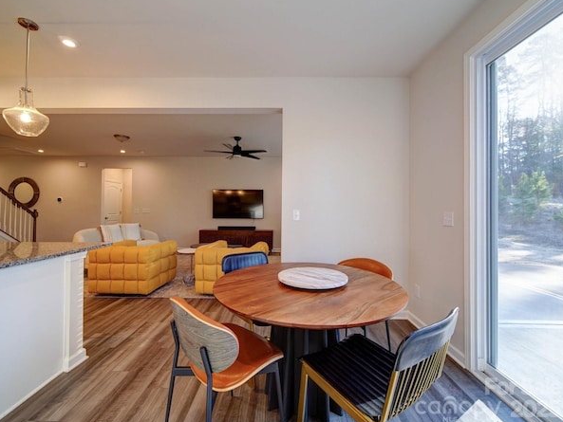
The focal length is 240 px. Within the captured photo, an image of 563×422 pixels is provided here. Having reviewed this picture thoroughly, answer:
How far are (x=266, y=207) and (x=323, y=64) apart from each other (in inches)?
189

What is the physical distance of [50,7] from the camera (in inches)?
67.4

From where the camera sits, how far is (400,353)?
0.82 meters

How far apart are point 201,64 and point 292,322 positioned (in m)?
2.60

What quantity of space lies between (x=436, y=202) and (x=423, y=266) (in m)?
0.66

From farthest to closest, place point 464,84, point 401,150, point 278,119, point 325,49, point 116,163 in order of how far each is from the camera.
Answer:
point 116,163 → point 278,119 → point 401,150 → point 325,49 → point 464,84

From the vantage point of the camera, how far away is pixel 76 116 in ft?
12.5

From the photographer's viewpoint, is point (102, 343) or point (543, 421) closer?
point (543, 421)

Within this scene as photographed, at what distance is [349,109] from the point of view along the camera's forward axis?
2.72m

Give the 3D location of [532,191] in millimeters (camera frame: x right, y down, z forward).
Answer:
(1500, -122, 1473)

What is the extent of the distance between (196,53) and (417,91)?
89.4 inches

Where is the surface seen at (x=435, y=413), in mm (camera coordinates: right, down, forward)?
(900, 1190, 1466)

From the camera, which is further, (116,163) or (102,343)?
(116,163)

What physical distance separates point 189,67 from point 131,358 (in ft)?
9.08

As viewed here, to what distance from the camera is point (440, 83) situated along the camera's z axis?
2174 mm

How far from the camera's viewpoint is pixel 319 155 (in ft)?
8.93

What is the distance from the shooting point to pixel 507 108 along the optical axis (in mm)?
1636

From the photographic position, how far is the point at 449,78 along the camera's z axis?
6.74ft

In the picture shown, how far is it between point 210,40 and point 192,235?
569cm

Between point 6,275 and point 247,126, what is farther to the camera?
point 247,126

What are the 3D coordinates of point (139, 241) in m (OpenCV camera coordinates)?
(-2.89, 0.61, 4.90)

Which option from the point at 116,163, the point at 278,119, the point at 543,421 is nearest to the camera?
the point at 543,421

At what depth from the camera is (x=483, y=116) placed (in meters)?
1.76
